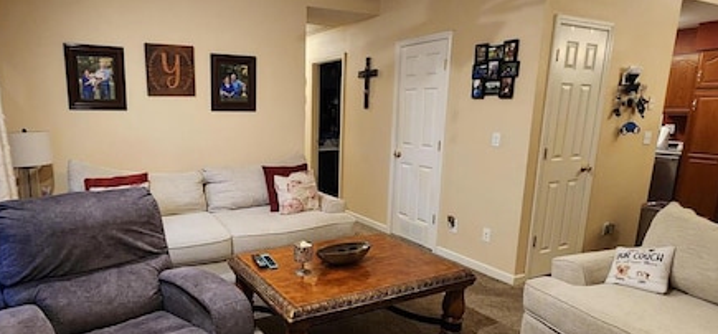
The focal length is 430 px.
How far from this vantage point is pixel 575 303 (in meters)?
2.17

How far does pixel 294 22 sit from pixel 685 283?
3387 mm

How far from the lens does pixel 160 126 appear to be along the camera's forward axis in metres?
3.47

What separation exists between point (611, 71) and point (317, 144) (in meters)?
3.43

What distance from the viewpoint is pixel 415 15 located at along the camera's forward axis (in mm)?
4110

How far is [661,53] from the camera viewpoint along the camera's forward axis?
3995 millimetres

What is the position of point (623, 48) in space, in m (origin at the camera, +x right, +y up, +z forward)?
(2.03, 0.91, 3.72)

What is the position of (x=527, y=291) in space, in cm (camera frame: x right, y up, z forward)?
(88, -67, 239)

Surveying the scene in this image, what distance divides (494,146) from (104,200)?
9.12 feet

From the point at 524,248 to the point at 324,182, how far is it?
133 inches

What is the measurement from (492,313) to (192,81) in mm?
2949

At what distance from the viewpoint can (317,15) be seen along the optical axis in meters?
4.44

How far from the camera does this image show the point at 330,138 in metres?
6.15

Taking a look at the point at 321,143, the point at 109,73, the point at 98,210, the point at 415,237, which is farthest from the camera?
the point at 321,143

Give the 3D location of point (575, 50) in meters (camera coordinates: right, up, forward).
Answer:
(1.54, 0.84, 3.41)

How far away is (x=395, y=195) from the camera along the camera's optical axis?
4.52m

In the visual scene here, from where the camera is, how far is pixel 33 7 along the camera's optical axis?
2.89 meters

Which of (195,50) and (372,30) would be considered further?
(372,30)

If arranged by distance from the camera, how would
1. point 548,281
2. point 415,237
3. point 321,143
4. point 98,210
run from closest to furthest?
point 98,210, point 548,281, point 415,237, point 321,143

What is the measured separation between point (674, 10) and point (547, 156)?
1.79 m

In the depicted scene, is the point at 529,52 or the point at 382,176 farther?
the point at 382,176

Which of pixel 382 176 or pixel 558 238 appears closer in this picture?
pixel 558 238

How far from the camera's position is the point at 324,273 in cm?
220
